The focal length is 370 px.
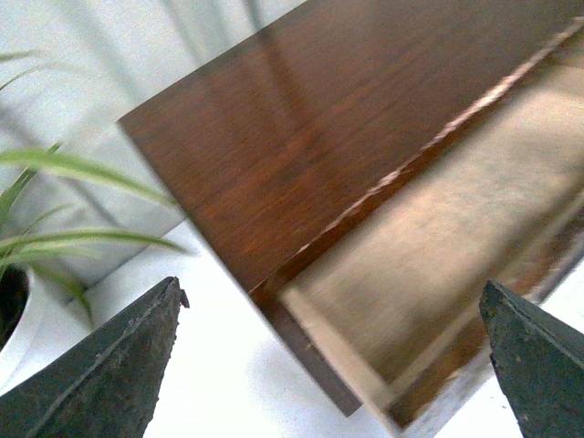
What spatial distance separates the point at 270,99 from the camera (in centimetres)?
25.4

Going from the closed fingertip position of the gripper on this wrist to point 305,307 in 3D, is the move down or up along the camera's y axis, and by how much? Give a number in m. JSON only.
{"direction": "down", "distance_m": 0.022}

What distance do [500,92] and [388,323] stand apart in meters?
0.136

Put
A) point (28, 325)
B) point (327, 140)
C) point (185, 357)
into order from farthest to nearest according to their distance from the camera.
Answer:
point (185, 357) > point (28, 325) > point (327, 140)

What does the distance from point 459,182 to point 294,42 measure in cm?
17.9

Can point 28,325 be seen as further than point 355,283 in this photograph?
Yes

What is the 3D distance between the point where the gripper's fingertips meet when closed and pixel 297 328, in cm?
9.1

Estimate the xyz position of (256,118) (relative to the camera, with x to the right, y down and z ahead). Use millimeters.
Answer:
(-23, -71, 243)

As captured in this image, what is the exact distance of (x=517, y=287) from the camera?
134 mm

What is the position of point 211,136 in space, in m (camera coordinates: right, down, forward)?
(-0.055, -0.060, 0.248)

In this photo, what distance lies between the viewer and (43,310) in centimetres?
33.8

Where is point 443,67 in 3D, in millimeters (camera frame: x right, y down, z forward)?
(89, -91, 210)

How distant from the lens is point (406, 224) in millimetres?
245

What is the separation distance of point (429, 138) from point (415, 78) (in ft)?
0.188

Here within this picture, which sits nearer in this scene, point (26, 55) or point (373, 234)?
point (373, 234)

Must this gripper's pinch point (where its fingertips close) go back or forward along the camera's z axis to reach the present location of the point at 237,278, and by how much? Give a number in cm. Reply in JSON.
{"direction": "forward", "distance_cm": 5.7}

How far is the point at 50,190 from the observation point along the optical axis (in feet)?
1.264

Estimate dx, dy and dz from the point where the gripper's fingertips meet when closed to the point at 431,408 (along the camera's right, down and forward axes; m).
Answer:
(0.038, 0.046, 0.024)

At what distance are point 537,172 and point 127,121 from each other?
0.321 meters

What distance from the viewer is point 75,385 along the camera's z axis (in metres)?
0.061

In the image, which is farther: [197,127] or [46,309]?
[46,309]

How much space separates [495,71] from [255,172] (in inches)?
5.49

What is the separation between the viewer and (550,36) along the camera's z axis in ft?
0.654

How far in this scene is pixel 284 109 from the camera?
238mm

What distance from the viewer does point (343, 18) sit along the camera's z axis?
0.306 metres

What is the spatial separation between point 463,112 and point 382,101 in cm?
4.6

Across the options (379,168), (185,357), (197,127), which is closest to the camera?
(379,168)
